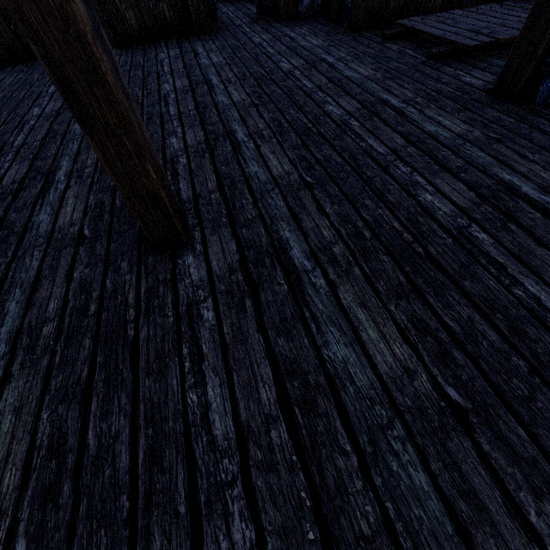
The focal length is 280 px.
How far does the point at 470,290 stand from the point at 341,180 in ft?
4.56

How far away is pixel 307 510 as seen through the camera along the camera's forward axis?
113 centimetres

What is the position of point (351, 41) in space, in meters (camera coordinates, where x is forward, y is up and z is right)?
(5.26, 4.46, 1.47)

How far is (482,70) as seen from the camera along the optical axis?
3914 mm

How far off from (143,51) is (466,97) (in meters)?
6.40

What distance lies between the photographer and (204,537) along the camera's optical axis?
3.62 ft

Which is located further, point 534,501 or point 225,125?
point 225,125

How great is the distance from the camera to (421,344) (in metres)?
1.53

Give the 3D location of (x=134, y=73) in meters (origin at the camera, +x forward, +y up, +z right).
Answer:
(5.03, 3.68, -2.57)

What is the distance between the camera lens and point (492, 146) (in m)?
2.69

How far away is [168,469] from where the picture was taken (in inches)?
49.4

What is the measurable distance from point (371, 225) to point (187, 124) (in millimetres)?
2788

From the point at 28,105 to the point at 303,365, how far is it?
595cm

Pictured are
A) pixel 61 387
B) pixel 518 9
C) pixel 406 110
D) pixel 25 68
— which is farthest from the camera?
pixel 25 68

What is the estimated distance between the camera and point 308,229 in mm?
2156

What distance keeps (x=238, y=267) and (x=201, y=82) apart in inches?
159

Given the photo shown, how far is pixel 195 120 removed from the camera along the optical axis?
3566 mm

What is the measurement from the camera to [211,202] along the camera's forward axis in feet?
8.09

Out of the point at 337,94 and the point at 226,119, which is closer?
the point at 226,119

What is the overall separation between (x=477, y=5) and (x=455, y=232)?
7.50 meters

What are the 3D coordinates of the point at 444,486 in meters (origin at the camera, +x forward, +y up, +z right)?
(1.15, -0.88, 0.71)

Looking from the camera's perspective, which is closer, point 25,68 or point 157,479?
point 157,479

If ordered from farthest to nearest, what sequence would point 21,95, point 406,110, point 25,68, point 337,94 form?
point 25,68 > point 21,95 > point 337,94 > point 406,110
